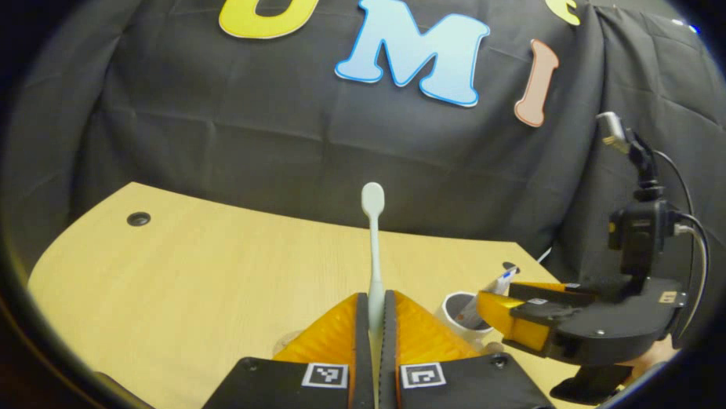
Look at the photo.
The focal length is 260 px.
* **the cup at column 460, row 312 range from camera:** 289 millimetres
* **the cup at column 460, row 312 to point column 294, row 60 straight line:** 737 millimetres
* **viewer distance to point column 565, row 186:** 734 millimetres
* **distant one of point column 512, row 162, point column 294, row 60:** point column 512, row 162
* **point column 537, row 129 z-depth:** 656 millimetres
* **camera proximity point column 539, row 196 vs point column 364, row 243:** point column 364, row 243
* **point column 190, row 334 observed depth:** 225 millimetres
